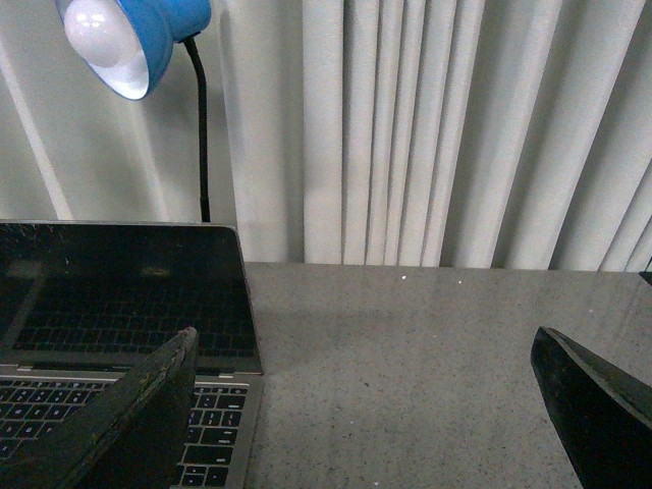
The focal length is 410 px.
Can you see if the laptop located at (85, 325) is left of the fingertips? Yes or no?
yes
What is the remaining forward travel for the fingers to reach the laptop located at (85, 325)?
225 mm along the approach axis.
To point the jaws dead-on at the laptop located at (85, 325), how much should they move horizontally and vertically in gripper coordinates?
You'd move 243 mm to the left and 190 mm down.
